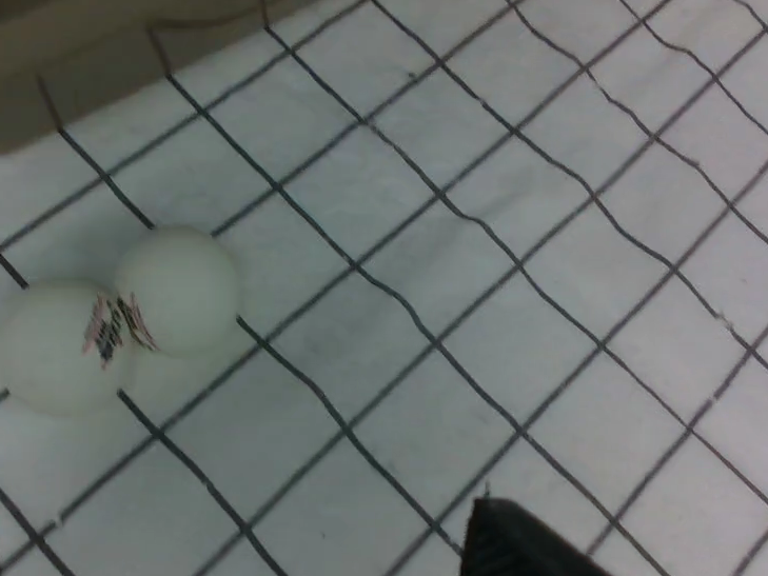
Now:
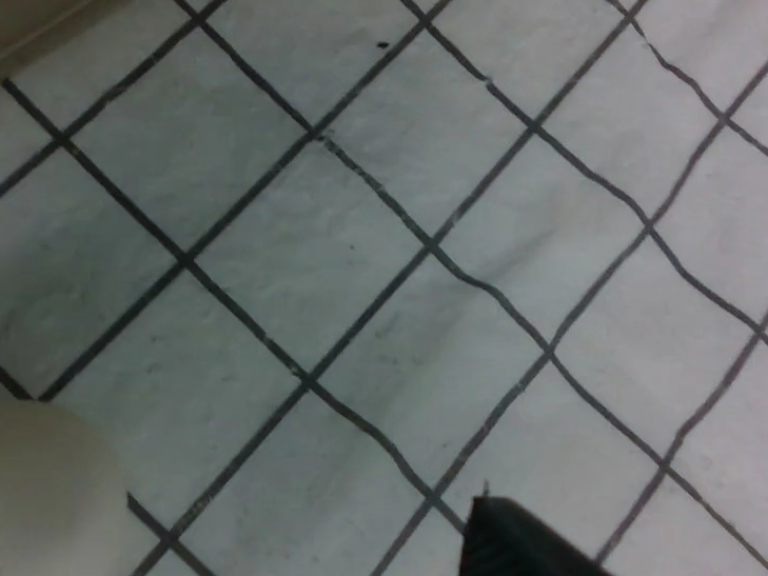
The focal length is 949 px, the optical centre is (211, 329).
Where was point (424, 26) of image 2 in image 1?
[439, 65]
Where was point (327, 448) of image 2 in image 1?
[366, 304]
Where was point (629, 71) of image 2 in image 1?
[584, 102]
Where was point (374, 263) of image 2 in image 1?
[401, 201]
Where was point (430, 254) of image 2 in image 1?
[439, 199]
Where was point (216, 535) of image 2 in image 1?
[293, 344]
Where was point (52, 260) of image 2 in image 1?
[194, 178]
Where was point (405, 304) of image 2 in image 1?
[421, 227]
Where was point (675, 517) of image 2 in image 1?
[610, 379]
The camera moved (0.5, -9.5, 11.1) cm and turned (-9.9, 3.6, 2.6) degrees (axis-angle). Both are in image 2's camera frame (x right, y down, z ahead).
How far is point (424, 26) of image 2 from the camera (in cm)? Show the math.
Match in image 1: (439, 65)
Lens distortion: small
Corrected for the turn = (439, 65) rotated by (9.9, -3.6, -2.6) degrees = (373, -127)
Shift in y = -127 - 26 = -153 px
Pixels from centre = -127 - 329 = -456 px
Depth = (focal length · move down - pixels from centre · move ahead) / shift = (949 · (-9.5) - (-456) · 11.1) / (-153) = (-9015.5 - (-5061.6)) / (-153) = -3953.9 / (-153) = 25.8 cm
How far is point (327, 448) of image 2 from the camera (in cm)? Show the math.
Match in image 1: (366, 304)
Lens distortion: small
Corrected for the turn = (366, 304) rotated by (9.9, -3.6, -2.6) degrees = (303, 133)
Shift in y = 133 - 448 = -315 px
Pixels from centre = 133 - 329 = -196 px
Depth = (focal length · move down - pixels from centre · move ahead) / shift = (949 · (-9.5) - (-196) · 11.1) / (-315) = (-9015.5 - (-2175.6)) / (-315) = -6839.9 / (-315) = 21.7 cm
